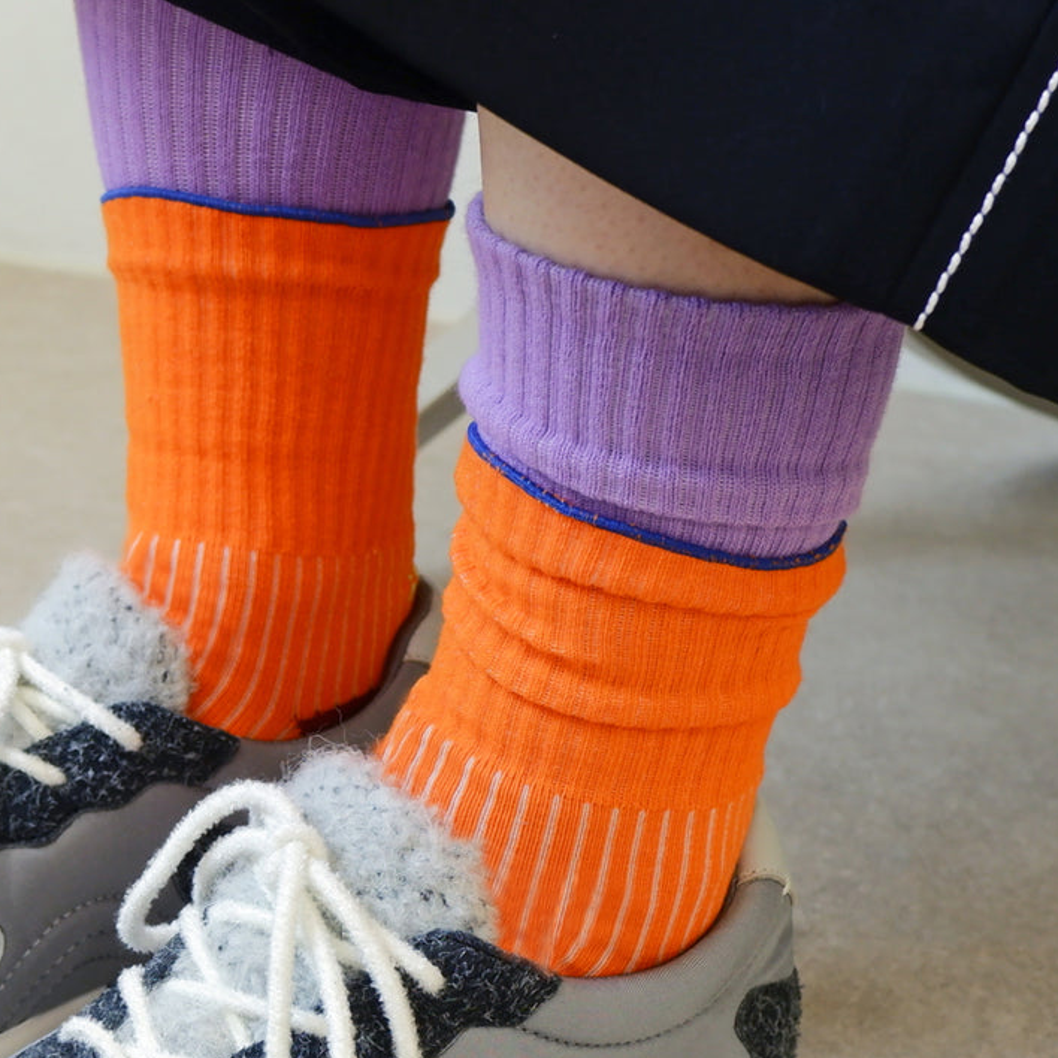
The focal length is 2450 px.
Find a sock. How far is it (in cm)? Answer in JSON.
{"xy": [266, 347], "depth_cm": 71.9}
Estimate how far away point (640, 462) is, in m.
0.565
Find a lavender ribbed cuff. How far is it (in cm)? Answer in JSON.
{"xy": [677, 402], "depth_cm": 55.6}
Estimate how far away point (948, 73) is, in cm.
48.4
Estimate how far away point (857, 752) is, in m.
0.910
